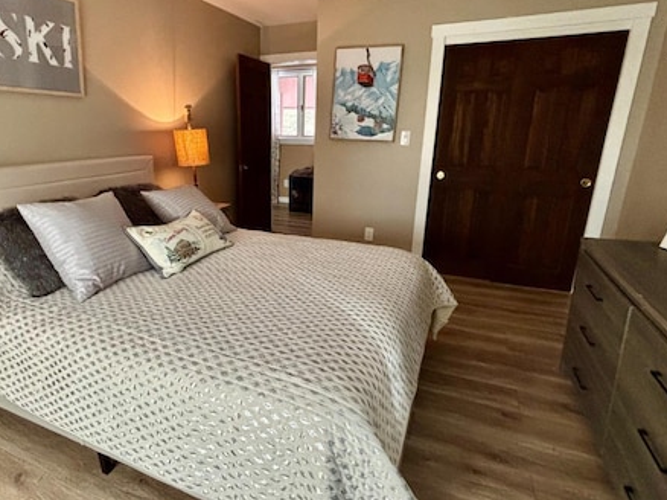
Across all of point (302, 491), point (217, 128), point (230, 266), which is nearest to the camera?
point (302, 491)

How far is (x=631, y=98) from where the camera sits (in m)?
2.94

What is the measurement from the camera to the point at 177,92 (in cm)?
304

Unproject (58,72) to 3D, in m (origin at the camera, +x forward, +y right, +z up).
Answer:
(2.07, -1.62, 1.05)

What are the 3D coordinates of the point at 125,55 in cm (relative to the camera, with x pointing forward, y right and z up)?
(250, -146, 135)

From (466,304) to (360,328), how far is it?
6.51 feet

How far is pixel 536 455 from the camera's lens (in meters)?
1.77

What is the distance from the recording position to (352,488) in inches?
40.0

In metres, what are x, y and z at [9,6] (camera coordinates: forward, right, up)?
(1.77, -1.68, 1.26)

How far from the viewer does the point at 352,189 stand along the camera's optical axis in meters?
3.69

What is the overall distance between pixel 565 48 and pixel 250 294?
2.93m

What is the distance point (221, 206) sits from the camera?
3083 mm

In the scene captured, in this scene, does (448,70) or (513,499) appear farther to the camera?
(448,70)

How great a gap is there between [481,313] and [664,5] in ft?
7.55

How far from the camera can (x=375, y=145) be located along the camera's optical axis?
353cm

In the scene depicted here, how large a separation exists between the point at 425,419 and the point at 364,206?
2157 millimetres

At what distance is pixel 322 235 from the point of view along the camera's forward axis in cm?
391

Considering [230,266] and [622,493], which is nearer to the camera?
[622,493]

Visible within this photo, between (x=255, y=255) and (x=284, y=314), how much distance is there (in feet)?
2.34

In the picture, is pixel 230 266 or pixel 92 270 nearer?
pixel 92 270

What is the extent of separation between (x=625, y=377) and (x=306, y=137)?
5.69 m

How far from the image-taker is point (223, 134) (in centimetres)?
371

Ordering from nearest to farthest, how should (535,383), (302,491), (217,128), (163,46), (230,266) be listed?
(302,491) < (230,266) < (535,383) < (163,46) < (217,128)
